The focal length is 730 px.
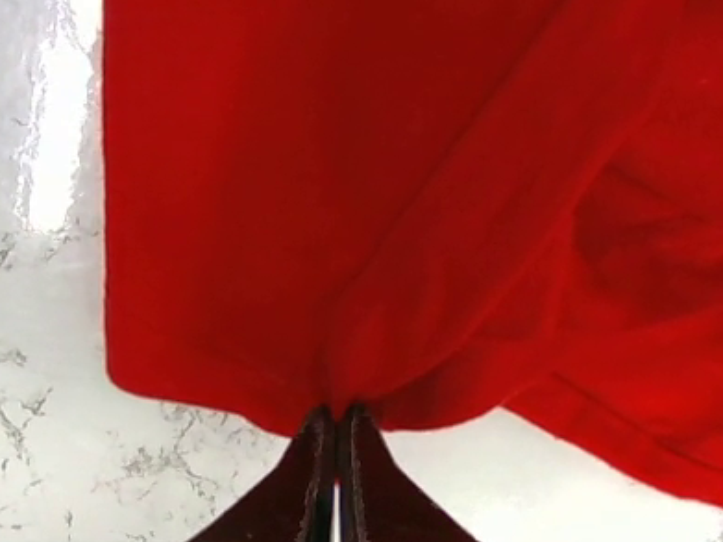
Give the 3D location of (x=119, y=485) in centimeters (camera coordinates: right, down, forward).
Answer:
(-5.8, 5.2, 16.9)

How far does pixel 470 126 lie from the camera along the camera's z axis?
0.140 m

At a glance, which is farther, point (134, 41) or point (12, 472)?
point (12, 472)

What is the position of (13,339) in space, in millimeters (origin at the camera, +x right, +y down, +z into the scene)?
(-73, 14, 150)

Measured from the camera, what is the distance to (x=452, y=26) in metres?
0.135

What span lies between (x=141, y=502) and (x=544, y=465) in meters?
0.103

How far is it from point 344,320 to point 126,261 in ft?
0.149

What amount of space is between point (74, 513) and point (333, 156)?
10.7 centimetres

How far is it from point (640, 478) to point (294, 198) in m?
0.116

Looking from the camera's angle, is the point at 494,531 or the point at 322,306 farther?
the point at 494,531

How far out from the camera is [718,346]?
0.573 ft

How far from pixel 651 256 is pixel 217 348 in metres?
0.093

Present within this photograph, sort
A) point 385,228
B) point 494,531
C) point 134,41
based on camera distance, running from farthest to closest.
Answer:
point 494,531 > point 385,228 > point 134,41

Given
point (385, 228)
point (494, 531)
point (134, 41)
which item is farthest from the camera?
point (494, 531)

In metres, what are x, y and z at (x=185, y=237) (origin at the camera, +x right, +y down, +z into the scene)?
(-0.035, -0.006, 0.143)

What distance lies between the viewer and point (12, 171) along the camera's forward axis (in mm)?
136

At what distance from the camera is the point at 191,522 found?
17.7 centimetres

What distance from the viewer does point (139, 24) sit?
12.7 centimetres

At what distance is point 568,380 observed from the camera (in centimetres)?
17.2

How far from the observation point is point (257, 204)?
0.143 metres

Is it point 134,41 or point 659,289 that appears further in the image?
point 659,289

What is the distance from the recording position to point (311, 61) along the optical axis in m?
0.135

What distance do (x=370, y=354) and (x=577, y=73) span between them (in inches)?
2.61
